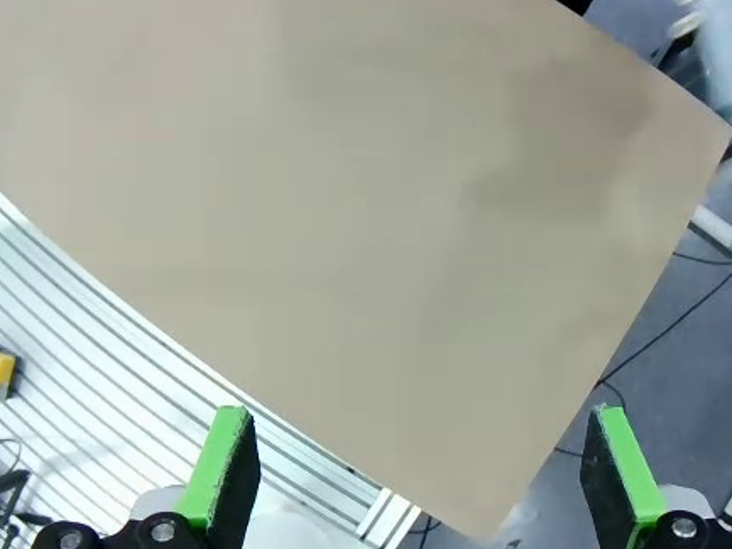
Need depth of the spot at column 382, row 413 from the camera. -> Around 26.1 inches.
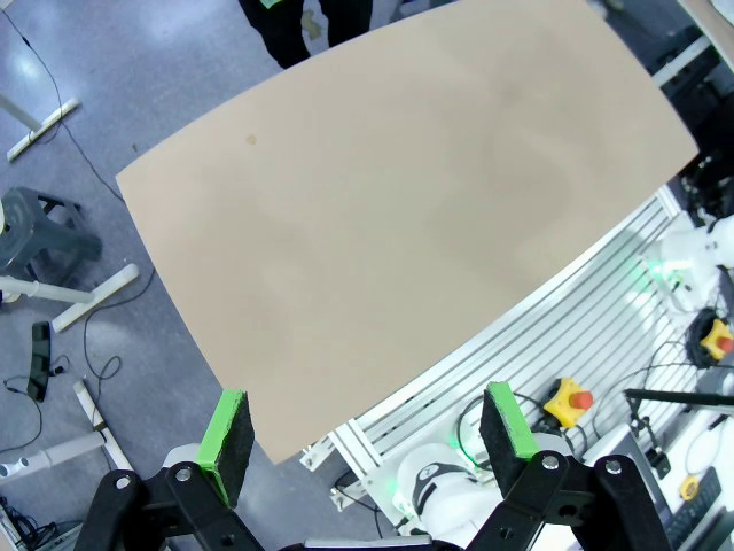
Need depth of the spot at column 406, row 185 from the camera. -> Around 27.6 inches.
